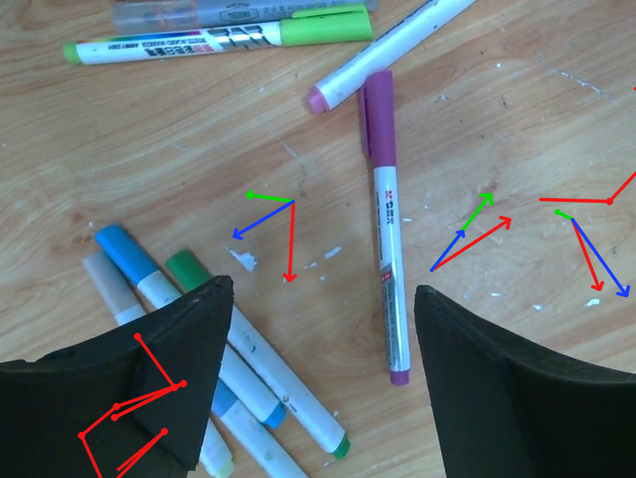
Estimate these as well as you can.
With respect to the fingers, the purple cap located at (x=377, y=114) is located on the right.
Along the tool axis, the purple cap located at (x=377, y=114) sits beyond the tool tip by three inches.
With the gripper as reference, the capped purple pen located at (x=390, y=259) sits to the right.
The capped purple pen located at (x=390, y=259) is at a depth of seven inches.
